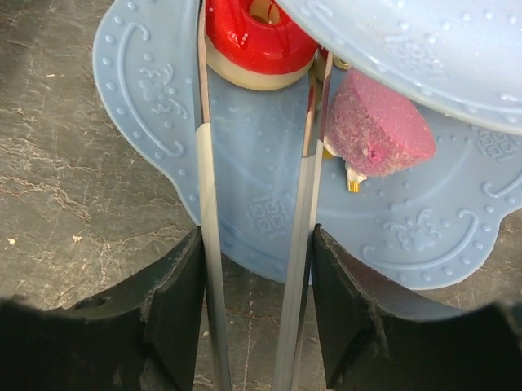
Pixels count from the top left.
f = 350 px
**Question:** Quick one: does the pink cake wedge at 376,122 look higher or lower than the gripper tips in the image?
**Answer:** higher

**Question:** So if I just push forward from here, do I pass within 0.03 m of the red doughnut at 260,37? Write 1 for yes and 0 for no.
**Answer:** 0

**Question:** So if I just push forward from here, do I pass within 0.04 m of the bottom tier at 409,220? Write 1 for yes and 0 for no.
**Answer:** 0

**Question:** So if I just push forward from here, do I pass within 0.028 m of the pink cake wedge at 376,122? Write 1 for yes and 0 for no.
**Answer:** 0

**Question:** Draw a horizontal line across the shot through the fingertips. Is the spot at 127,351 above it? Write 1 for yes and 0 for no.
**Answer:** 0

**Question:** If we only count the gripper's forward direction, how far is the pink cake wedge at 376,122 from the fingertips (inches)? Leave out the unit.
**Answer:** 1.4

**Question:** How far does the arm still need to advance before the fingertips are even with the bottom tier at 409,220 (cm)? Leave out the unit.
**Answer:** 2.7

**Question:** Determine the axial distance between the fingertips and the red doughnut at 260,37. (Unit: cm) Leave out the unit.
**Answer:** 7.4

